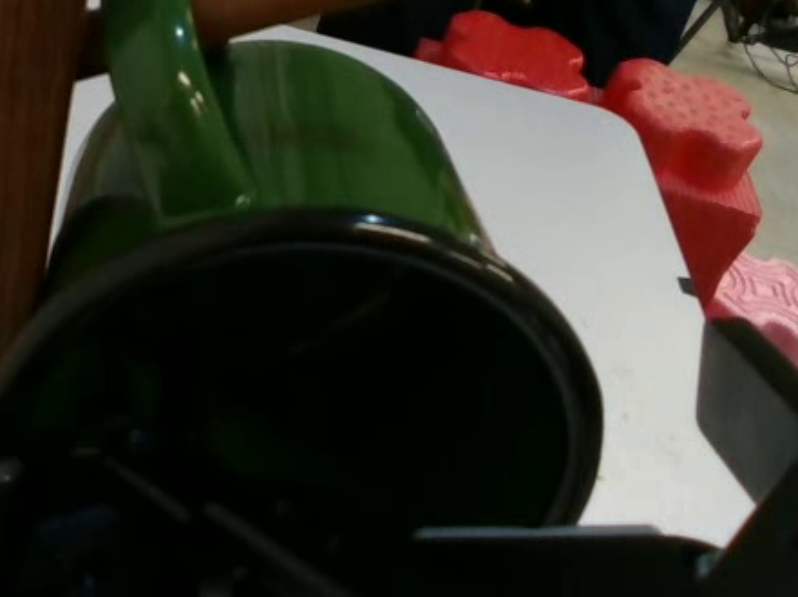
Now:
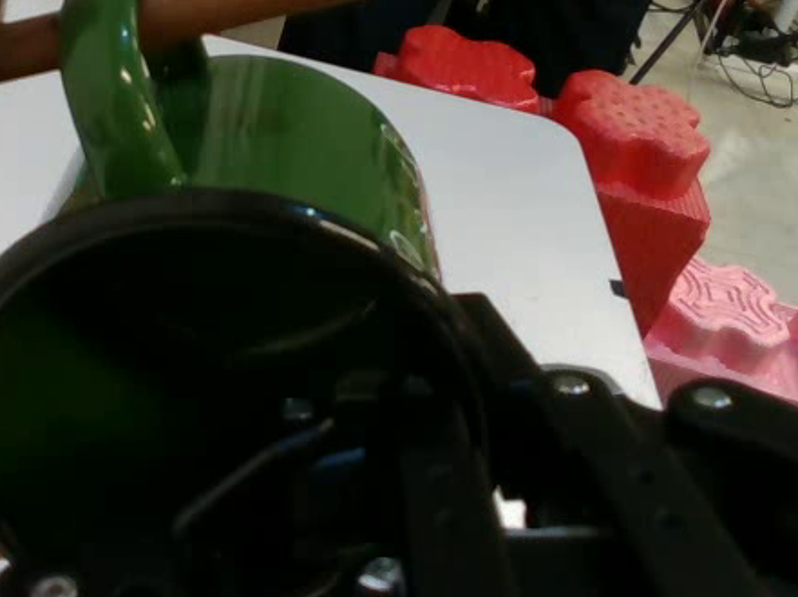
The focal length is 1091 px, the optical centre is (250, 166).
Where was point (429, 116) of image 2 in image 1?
[484, 105]
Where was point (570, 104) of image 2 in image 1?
[620, 93]
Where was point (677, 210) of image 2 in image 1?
[728, 204]
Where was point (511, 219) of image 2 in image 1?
[572, 213]
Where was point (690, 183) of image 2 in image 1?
[740, 176]
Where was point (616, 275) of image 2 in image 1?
[684, 273]
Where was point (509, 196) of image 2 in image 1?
[569, 188]
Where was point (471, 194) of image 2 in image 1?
[530, 186]
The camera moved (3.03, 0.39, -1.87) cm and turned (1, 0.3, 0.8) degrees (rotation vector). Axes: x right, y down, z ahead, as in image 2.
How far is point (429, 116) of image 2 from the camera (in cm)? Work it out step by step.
Same point in image 1: (484, 105)
Lens distortion: small
Without the rotation = (484, 105) rotated by (-1, -0.3, -0.8) degrees = (477, 121)
Shift in x = 477 - 429 = 48 px
Pixels from centre = 477 - 250 = 227 px
Depth = (focal length * move right - pixels from centre * move ahead) / shift = (1091 * 3.03 - 227 * (-1.87)) / 48 = (3305.73 - (-424.49)) / 48 = 3730.22 / 48 = 77.7 cm
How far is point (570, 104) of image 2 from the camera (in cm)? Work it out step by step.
Same point in image 1: (620, 93)
Lens distortion: small
Without the rotation = (620, 93) rotated by (-1, -0.3, -0.8) degrees = (612, 107)
Shift in x = 612 - 570 = 42 px
Pixels from centre = 612 - 250 = 362 px
Depth = (focal length * move right - pixels from centre * move ahead) / shift = (1091 * 3.03 - 362 * (-1.87)) / 42 = (3305.73 - (-676.94)) / 42 = 3982.67 / 42 = 94.8 cm
